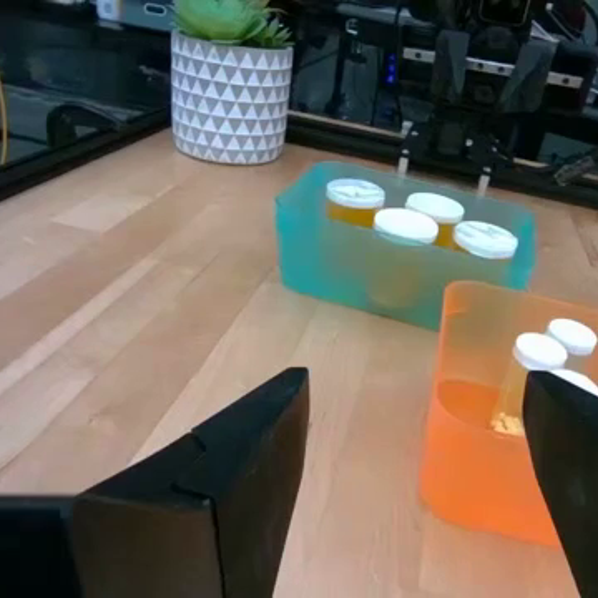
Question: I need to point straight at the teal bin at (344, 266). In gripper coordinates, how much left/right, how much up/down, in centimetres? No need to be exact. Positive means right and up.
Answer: -3, -5

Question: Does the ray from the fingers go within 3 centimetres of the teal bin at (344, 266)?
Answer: no

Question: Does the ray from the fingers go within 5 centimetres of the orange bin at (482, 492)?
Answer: no

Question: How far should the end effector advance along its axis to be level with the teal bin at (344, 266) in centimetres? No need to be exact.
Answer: 27

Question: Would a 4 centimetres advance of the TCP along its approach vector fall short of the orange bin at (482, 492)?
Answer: yes

